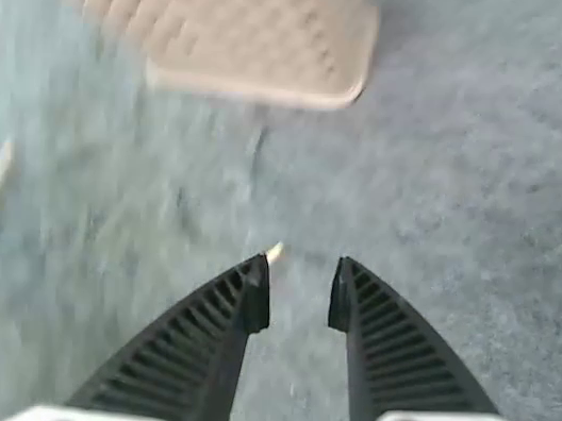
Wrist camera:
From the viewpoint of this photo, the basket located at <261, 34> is 8.6 in away.
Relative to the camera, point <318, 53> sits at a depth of 8.8 in.
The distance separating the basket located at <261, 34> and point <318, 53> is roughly 1.1 in.
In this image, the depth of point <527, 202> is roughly 9.1 in.
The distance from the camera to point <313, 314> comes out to 9.9 in.
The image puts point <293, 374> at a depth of 9.7 in.
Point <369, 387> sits 3.4 in from the camera.
